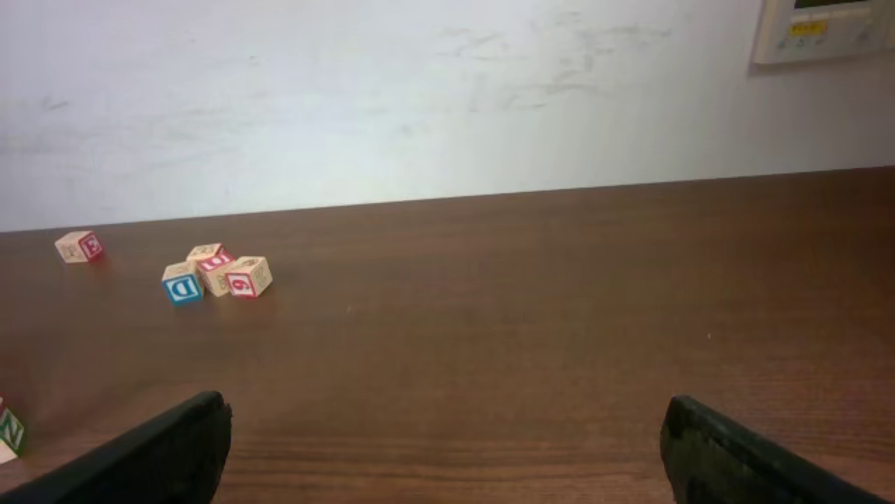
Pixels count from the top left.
- the cube @ x=249, y=277 left/right of gripper: left
- the K-and-pineapple block @ x=185, y=289 forward offset from the fingertips along the gripper's axis (cm): 32.5
- the cube @ x=249, y=277 forward distance from tips along the gripper's axis (cm): 31.9
